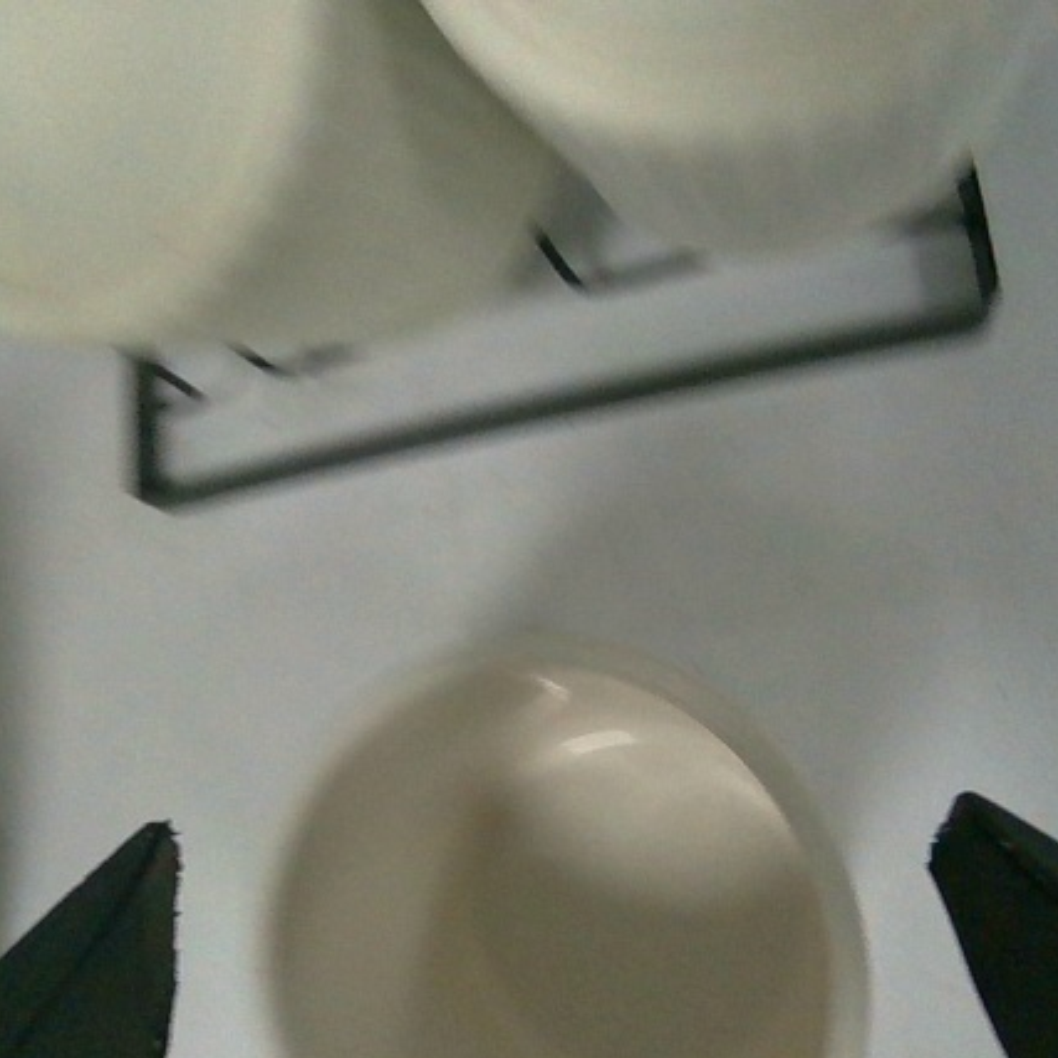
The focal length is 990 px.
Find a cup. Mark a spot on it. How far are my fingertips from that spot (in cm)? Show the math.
Where the fingertips would meet: at (512, 828), depth ≈ 10.0 cm
Cup: at (568, 965), depth ≈ 21.2 cm
Forward = object depth - fingertip depth = 21.2 - 10.0 = 11.2 cm
Right of the fingertips ≈ 2.1 cm
Down from the fingertips ≈ 5.5 cm
Distance = √(forward² + right² + down²) = √(11.2² + 2.1² + 5.5²) = 12.7 cm
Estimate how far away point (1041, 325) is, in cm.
20.7
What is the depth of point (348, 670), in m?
0.25
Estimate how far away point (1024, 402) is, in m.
0.21
